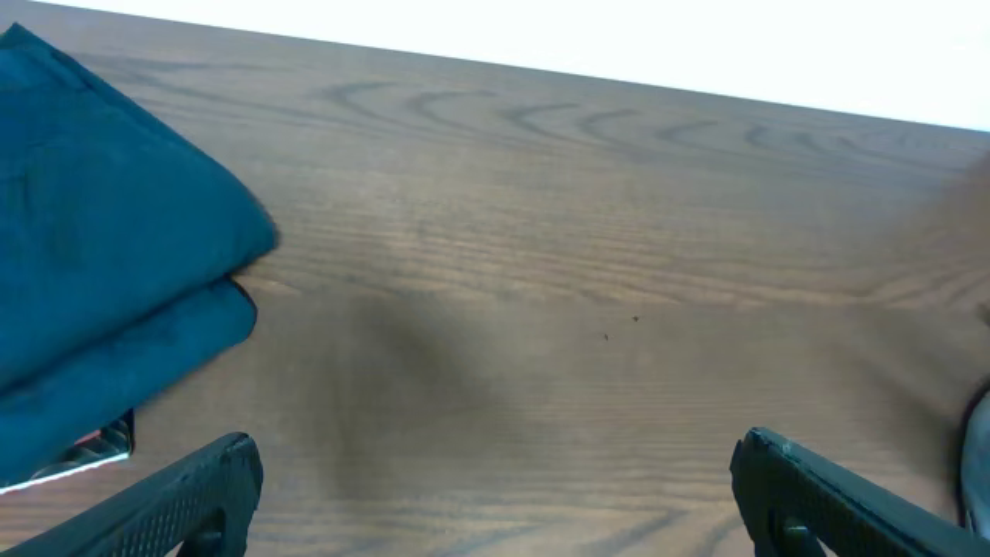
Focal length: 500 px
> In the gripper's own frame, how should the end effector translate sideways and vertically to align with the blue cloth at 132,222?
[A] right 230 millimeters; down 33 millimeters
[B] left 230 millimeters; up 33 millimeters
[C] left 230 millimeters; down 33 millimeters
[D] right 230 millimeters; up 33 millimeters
[C]
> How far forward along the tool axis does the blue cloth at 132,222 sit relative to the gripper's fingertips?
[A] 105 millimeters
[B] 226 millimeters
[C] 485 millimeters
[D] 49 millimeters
[B]
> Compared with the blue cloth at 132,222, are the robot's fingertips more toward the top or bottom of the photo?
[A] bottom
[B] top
[A]
